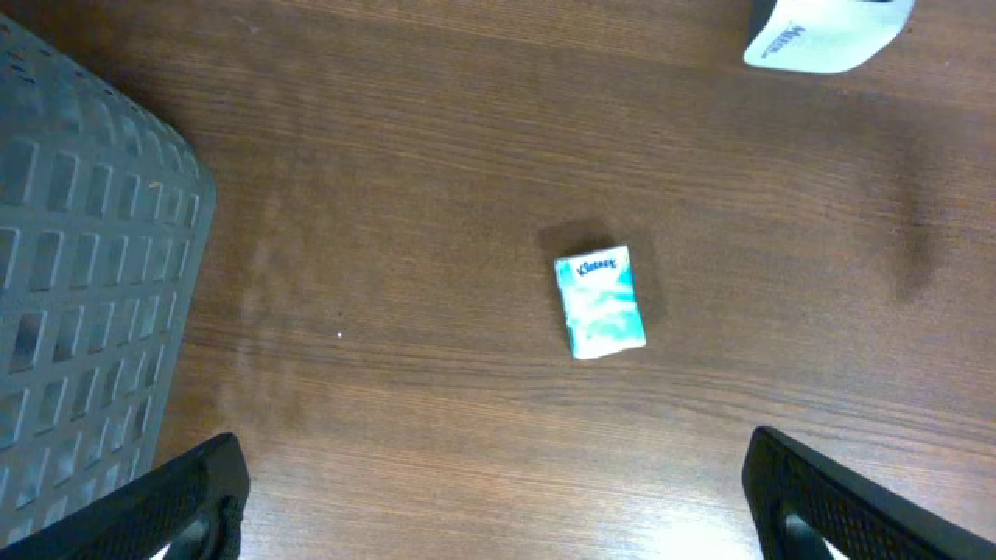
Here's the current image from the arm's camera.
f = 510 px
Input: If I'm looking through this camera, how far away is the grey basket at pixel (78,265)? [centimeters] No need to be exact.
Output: 24
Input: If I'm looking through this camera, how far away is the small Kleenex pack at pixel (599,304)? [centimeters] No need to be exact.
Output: 36
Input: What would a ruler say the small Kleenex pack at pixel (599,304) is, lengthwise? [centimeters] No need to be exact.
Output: 7
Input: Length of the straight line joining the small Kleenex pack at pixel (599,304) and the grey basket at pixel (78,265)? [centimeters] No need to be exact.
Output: 30
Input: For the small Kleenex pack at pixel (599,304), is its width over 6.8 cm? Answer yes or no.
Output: No.
